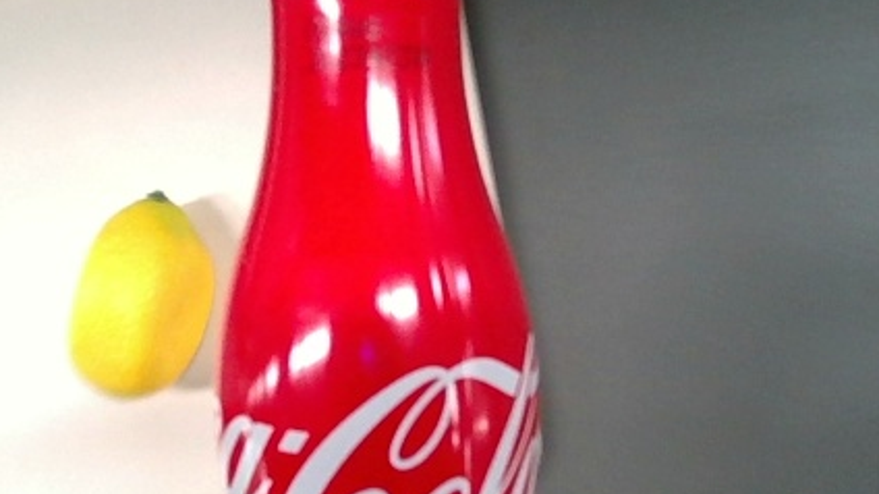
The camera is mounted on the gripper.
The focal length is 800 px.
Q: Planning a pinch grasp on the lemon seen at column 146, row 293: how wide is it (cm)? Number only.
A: 5
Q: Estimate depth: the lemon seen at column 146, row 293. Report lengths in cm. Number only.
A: 30
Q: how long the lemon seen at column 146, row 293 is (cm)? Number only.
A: 8
